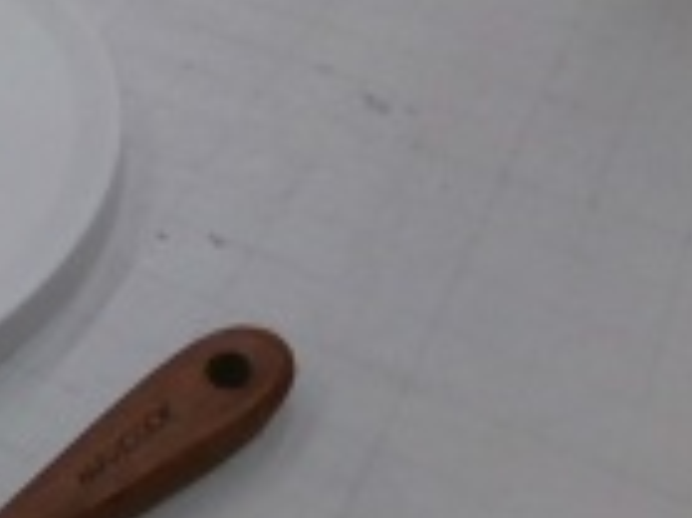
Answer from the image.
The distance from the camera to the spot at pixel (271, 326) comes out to 254 mm.
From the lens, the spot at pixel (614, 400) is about 258 mm away.
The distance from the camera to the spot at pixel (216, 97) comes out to 311 mm.
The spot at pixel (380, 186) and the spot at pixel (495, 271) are 38 mm apart.
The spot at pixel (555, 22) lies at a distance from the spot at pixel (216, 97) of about 117 mm.
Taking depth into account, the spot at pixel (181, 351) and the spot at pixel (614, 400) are 98 mm apart.
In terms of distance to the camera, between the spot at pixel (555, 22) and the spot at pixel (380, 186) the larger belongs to the spot at pixel (555, 22).
